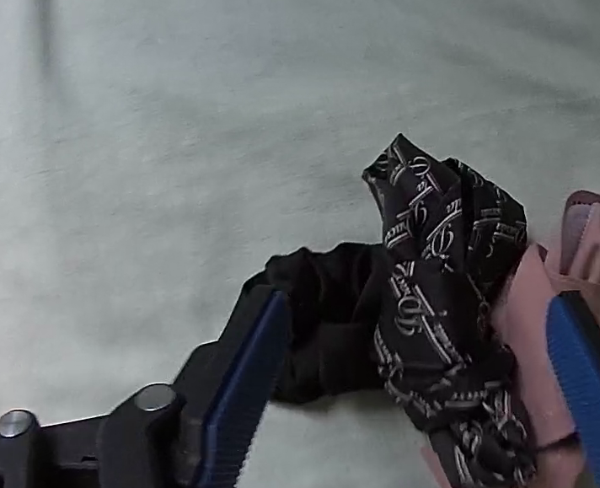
<question>What is the Euclidean distance between the spot at (121, 38) and the spot at (559, 455)? (Unit: meters)</question>
<answer>It comes to 0.233 metres.</answer>
<question>What is the Euclidean distance between the spot at (230, 307) and the spot at (511, 249)? (Unit: meters)</question>
<answer>It comes to 0.100 metres.</answer>
<question>What is the Euclidean distance between the spot at (377, 412) and the spot at (176, 147)? (Unit: meters)</question>
<answer>It comes to 0.125 metres.</answer>
<question>From this vantage point, how far off is the spot at (121, 38)? (Unit: meters)</question>
<answer>It's 0.209 metres away.</answer>
<question>Let me know the depth of the spot at (559, 455). (Unit: meters)</question>
<answer>Its depth is about 0.139 metres.</answer>
<question>Give me the range from the camera to the spot at (176, 147). (Unit: meters)</question>
<answer>Depth: 0.200 metres.</answer>
